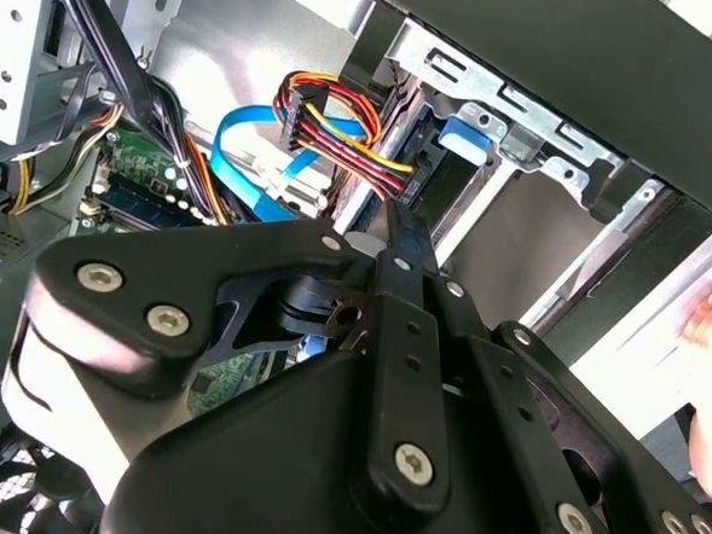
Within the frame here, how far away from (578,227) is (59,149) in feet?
1.096

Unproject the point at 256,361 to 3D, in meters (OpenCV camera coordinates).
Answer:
(-0.079, 0.076, 0.386)

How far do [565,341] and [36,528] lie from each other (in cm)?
35.4

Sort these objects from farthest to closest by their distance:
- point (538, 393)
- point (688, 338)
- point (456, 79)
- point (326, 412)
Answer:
point (688, 338) → point (456, 79) → point (538, 393) → point (326, 412)

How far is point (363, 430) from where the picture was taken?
2.79 inches

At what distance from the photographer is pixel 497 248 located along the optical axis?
0.941 ft

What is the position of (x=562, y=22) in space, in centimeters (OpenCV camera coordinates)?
(5.6, -6.6, 12.7)

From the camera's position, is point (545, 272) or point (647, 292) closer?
point (647, 292)

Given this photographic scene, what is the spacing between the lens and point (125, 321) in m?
0.070

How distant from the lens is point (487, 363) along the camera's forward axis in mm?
97

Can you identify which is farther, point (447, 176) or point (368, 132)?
point (368, 132)

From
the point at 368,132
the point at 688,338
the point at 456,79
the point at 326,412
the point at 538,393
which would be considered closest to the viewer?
the point at 326,412

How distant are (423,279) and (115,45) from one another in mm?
153

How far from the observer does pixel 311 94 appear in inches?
6.49

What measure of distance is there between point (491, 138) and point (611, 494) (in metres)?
0.110

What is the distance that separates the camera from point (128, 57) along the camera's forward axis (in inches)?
7.51

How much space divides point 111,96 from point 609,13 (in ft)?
0.835

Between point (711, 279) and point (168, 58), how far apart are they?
1.376 feet

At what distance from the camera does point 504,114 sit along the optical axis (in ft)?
0.521

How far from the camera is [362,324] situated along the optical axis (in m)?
0.101

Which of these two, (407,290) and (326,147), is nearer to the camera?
(407,290)

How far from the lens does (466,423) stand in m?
0.089

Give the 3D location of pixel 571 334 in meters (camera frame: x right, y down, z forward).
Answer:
(0.080, 0.025, 0.177)
